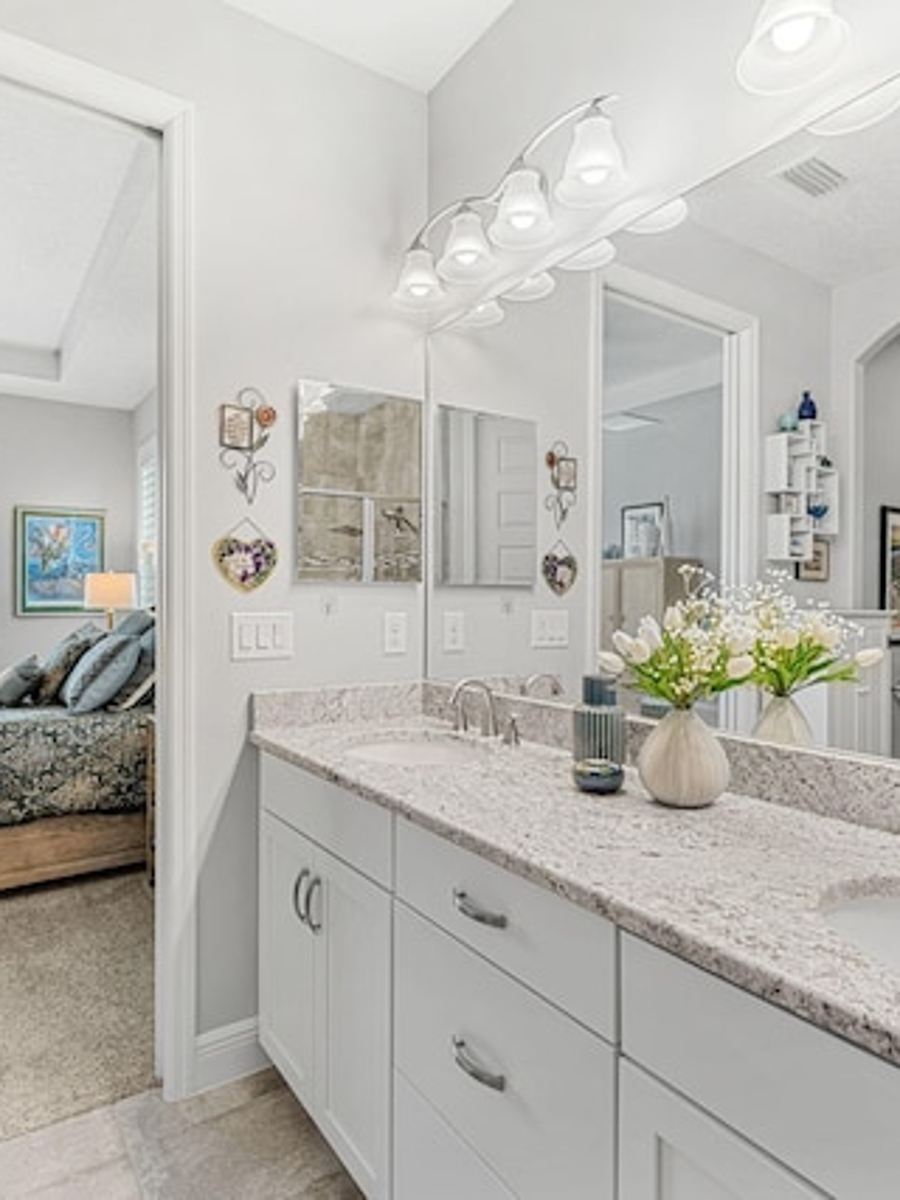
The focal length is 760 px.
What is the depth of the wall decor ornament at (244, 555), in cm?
193.9
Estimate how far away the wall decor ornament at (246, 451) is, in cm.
193.8
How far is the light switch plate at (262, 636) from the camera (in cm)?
196.4
